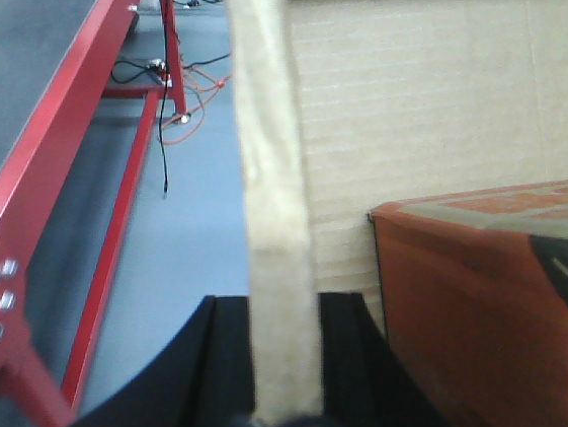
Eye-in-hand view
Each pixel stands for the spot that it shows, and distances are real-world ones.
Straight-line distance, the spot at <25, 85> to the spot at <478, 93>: 764 millimeters.
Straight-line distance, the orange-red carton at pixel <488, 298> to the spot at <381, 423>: 68 millimeters.
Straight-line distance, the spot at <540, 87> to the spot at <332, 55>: 112 millimeters.
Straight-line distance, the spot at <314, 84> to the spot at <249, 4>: 173 millimeters.
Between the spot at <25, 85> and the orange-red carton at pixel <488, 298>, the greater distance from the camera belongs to the spot at <25, 85>.
